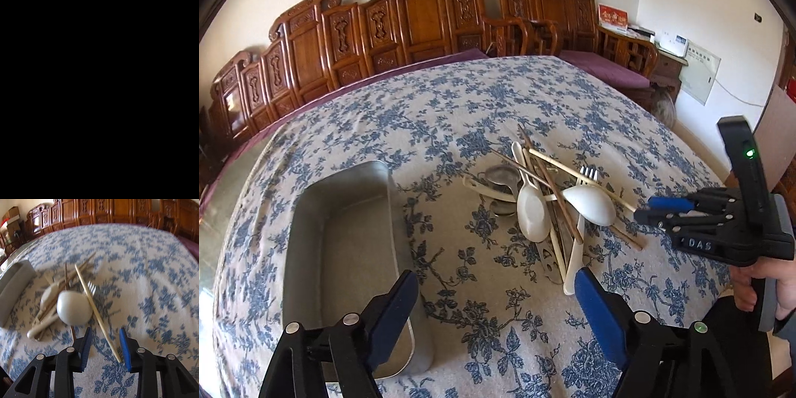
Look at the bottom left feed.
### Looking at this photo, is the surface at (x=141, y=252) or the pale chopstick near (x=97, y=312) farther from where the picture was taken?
I think the surface at (x=141, y=252).

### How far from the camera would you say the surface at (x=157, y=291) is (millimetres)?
171 mm, roughly.

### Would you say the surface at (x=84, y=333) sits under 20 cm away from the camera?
Yes.

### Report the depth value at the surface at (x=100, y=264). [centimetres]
23.9 cm or so.

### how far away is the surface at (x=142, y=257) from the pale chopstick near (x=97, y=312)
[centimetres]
Somewhere around 20.3 cm.

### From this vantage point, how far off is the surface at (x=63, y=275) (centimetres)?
It's roughly 23.2 cm from the lens.

